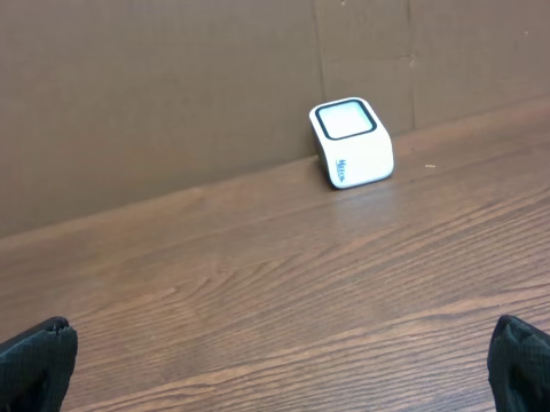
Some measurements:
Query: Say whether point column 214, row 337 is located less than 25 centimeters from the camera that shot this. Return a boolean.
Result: false
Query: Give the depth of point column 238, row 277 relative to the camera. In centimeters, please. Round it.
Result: About 40 centimeters from the camera.
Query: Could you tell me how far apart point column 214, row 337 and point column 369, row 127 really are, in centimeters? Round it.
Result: approx 34 centimeters
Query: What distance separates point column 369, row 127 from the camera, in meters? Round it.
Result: It's 0.51 meters away.
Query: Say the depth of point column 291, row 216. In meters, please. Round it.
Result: 0.48 meters.
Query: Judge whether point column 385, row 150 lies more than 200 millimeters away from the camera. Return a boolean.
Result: true
